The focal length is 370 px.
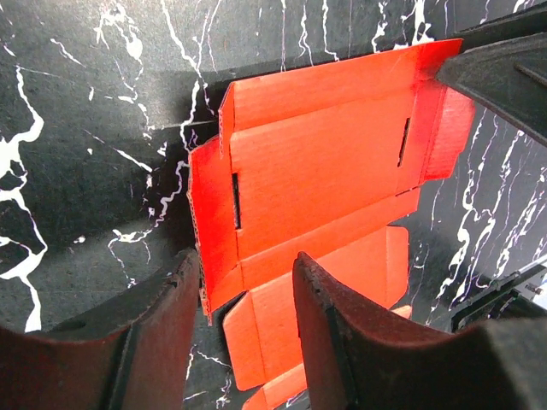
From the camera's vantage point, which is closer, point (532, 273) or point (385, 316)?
point (385, 316)

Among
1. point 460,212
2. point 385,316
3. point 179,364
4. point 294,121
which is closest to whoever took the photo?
point 385,316

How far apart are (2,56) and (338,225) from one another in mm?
188

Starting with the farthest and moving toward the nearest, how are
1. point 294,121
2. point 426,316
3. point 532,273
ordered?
point 532,273
point 426,316
point 294,121

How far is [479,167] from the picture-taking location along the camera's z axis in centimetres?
32.0

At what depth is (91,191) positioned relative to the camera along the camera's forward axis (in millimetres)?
148

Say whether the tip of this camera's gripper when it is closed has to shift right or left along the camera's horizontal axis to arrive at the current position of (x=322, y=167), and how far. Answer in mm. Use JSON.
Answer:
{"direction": "right", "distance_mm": 39}

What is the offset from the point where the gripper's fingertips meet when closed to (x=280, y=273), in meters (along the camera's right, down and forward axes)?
(0.016, 0.023, 0.079)

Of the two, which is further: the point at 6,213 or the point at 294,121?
the point at 294,121

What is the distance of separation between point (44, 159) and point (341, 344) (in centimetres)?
12.5

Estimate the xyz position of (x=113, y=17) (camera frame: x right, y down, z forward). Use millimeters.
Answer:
(-57, -67, 127)

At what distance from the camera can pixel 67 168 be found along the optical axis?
0.138 meters

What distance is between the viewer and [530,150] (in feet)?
1.186

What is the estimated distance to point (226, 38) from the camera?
15.4cm

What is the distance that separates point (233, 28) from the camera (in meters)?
0.154

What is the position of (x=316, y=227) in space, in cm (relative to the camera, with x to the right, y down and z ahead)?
(2.6, 1.4, 22.6)

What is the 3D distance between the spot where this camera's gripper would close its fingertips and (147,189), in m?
0.053

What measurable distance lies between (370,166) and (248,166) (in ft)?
0.283

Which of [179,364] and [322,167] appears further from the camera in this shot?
[322,167]

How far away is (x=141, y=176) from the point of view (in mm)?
157

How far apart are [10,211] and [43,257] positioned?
0.95 inches

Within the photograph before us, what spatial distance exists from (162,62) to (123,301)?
0.322ft

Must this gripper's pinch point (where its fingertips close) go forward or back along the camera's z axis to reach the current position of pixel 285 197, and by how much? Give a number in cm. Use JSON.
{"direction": "forward", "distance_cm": 5.3}

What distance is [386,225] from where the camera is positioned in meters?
0.270

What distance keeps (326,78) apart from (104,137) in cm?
10.5

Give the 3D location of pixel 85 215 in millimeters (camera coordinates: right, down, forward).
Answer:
(-79, 4, 150)

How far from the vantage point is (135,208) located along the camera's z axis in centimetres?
16.1
